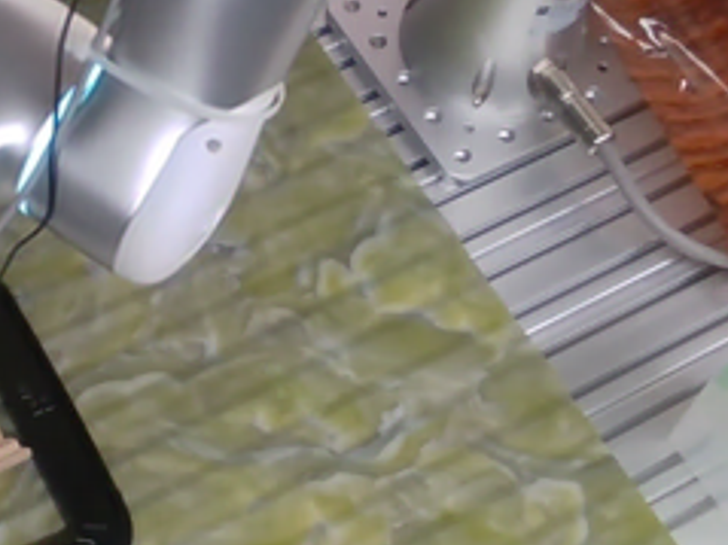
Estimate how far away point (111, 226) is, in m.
0.677
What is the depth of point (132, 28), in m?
0.646
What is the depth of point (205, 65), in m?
0.637
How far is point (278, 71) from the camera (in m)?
0.654
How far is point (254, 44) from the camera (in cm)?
63.3
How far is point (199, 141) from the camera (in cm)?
65.5
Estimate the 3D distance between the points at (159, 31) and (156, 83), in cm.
2.4
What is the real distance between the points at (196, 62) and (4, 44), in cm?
10.2
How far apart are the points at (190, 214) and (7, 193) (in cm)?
9.2
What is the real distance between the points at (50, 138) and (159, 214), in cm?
6.5
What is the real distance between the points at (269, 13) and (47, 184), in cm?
13.9
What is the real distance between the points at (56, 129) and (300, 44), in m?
0.122
